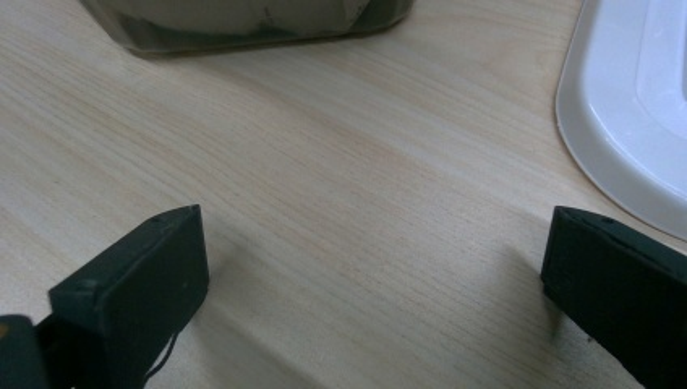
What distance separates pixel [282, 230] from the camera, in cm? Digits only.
10.3
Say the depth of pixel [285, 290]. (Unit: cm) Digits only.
9.5
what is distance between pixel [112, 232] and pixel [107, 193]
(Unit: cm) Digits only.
1.4
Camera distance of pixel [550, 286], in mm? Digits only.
89
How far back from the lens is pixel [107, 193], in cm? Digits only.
10.9
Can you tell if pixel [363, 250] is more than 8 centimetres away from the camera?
yep
